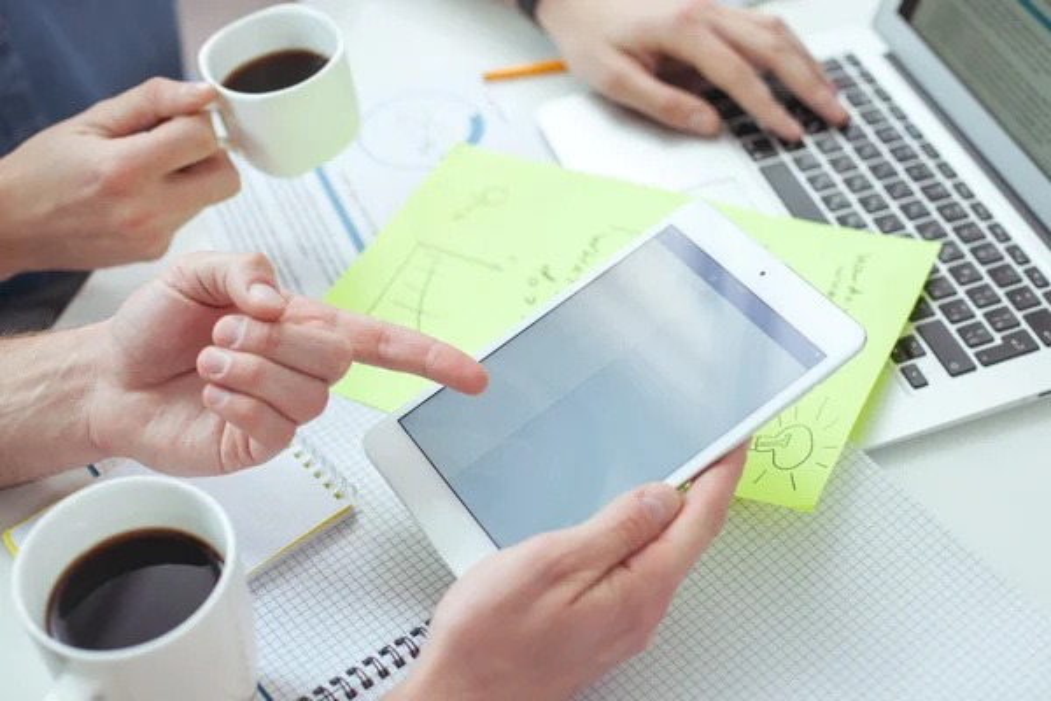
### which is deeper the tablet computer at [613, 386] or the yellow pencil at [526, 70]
yellow pencil

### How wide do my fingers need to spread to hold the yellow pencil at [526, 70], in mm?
7

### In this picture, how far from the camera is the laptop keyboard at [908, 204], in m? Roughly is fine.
0.79

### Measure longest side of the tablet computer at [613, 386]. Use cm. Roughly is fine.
21

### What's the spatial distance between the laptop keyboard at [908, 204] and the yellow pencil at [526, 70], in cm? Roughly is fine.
25

